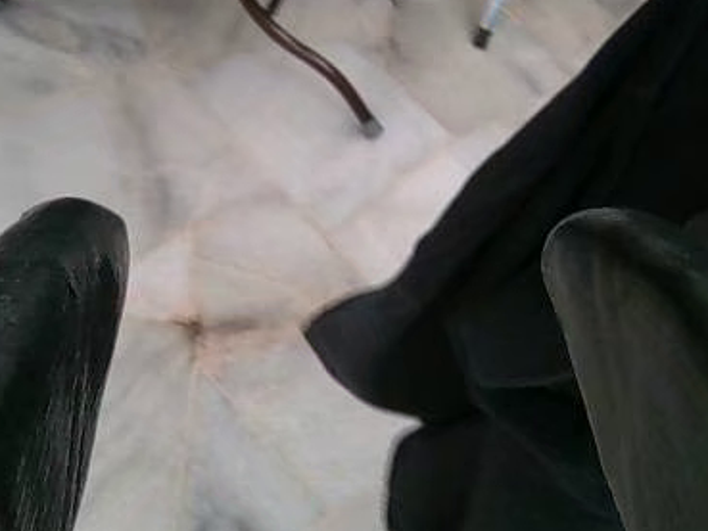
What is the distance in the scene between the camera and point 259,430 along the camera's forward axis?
2.775 ft

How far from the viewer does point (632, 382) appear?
0.276 feet

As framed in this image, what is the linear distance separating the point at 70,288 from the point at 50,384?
0.011 metres

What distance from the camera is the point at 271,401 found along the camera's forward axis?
863mm

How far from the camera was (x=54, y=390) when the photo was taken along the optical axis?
67mm

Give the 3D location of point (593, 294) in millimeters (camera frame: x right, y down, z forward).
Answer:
(28, 3, 93)

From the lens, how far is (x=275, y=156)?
3.377 ft

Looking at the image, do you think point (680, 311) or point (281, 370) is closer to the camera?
point (680, 311)

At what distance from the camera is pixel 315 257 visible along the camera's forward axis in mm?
963

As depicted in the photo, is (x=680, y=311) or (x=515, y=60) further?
(x=515, y=60)

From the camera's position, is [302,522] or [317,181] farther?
[317,181]

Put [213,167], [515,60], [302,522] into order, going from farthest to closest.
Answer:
[515,60]
[213,167]
[302,522]

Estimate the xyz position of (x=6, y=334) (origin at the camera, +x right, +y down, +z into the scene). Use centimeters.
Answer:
(-2.9, 0.6, 6.3)

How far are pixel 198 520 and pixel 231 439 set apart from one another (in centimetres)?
8.6

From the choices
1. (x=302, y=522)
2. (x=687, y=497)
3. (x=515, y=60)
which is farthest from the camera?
(x=515, y=60)

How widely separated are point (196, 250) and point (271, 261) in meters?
0.092

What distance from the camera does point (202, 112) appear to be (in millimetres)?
1041

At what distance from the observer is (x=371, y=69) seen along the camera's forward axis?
1152 millimetres

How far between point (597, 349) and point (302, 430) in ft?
2.581

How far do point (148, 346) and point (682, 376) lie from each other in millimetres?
830

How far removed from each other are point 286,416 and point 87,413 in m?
0.793

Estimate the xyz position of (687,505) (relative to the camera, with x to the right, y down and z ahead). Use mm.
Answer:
(30, 22, 76)

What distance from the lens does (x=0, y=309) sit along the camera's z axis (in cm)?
6.6
